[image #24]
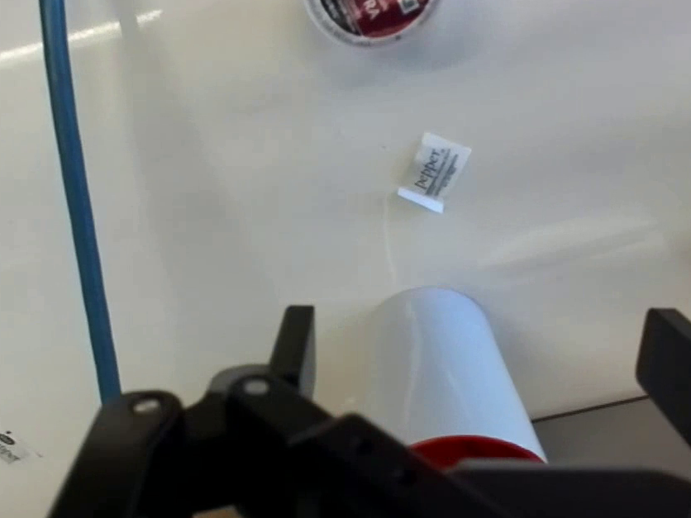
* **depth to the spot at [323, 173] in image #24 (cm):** 30.0
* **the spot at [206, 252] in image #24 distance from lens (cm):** 32.6
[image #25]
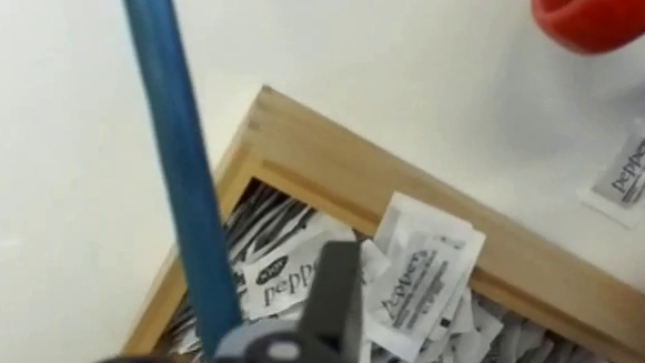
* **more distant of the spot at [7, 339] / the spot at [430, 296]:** spot at [7, 339]
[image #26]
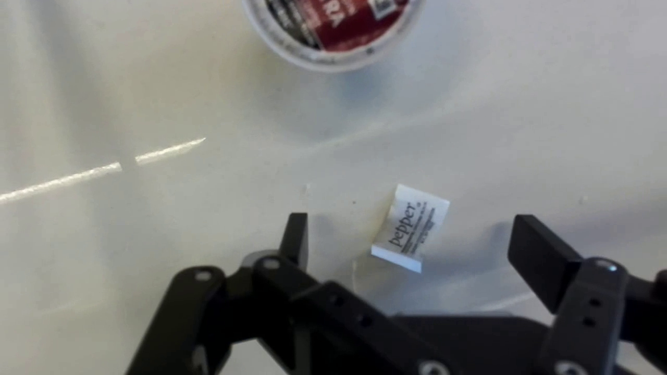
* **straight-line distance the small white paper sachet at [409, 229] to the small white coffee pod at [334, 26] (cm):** 10.1
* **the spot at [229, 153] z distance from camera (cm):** 15.9
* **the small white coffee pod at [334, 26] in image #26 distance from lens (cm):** 10.1
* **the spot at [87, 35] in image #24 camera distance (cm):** 26.3
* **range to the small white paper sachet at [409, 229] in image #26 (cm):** 17.3
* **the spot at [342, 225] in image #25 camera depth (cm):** 24.6
